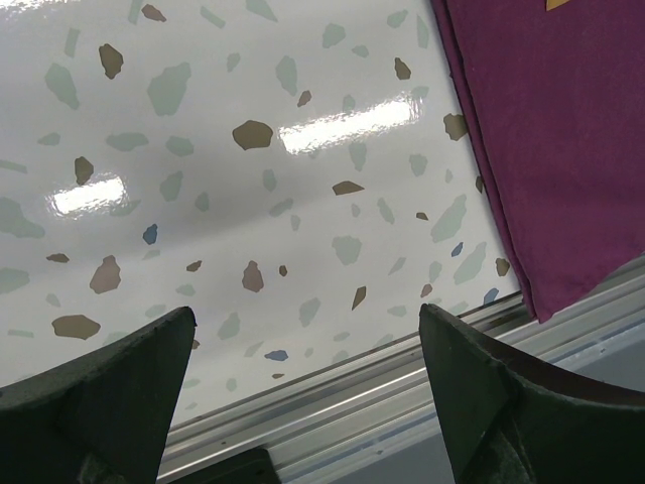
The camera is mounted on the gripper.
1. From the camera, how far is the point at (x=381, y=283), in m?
0.258 m
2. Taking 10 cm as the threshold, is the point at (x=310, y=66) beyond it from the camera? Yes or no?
yes
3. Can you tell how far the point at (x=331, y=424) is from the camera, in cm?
30.3 cm
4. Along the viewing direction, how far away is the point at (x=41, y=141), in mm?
162 mm
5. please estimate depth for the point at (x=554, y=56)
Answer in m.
0.220 m
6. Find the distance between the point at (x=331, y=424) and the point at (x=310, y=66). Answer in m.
0.253 m
